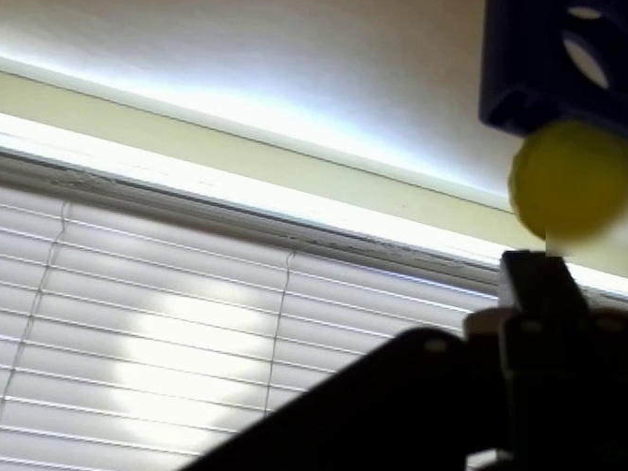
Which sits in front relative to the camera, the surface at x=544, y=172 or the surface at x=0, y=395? the surface at x=544, y=172
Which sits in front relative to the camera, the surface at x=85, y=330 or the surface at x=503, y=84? the surface at x=503, y=84
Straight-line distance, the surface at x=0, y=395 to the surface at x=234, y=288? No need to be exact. 188 mm
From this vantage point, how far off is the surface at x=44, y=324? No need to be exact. 570 mm
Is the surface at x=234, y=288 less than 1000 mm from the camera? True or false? true
